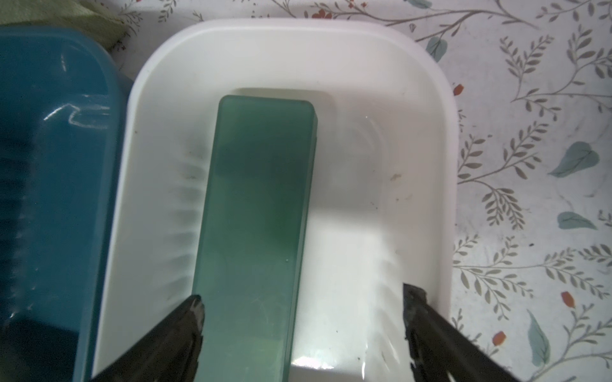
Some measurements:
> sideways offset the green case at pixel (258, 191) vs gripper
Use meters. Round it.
0.03 m to the left
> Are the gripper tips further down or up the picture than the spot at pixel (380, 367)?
Up
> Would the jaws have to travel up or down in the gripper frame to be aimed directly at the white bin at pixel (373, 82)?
Up
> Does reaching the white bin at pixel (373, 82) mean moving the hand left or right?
Right
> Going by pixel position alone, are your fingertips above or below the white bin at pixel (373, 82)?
Below
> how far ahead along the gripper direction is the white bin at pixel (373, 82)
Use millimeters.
76 mm
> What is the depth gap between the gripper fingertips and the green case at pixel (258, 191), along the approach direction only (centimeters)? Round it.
6 cm
